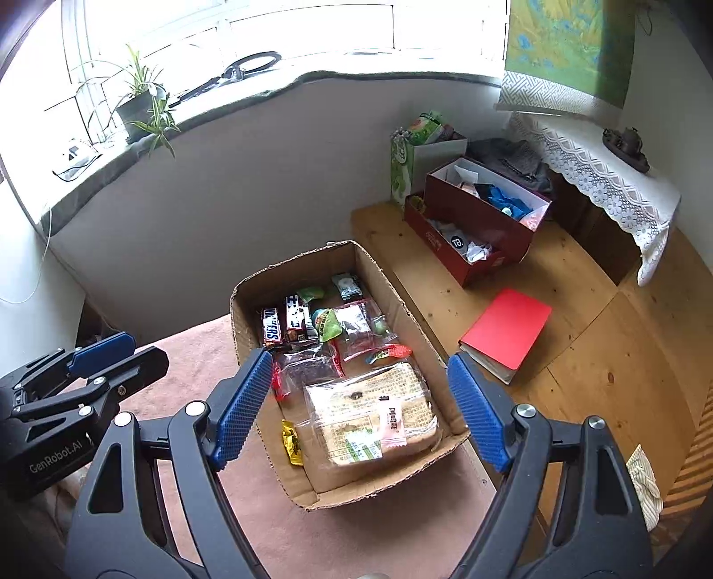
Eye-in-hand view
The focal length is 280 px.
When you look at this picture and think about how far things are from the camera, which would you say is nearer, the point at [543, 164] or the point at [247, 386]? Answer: point at [247, 386]
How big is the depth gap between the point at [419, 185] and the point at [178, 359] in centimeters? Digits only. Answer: 43.9
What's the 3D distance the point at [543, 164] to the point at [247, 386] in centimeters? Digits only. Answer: 102.9
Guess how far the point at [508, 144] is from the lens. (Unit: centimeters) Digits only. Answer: 76.9
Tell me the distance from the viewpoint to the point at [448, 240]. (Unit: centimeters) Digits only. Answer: 67.3
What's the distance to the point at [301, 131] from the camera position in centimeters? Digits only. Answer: 60.6
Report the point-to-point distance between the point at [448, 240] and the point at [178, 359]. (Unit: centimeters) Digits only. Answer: 64.1
